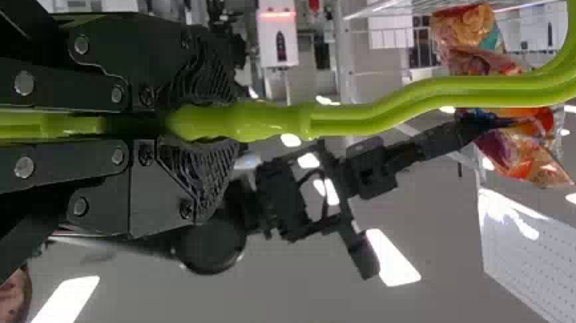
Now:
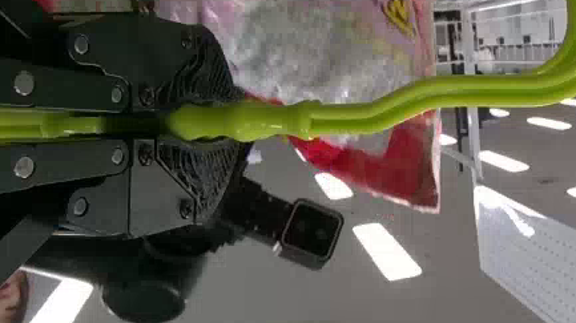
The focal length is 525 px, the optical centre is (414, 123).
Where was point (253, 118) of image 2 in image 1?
moved
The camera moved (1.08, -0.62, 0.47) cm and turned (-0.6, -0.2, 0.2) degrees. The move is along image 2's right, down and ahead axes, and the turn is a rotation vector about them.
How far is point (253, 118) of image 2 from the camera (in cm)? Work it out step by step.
In image 1: it moved, so can't triangulate
Depth ≈ 14.4 cm
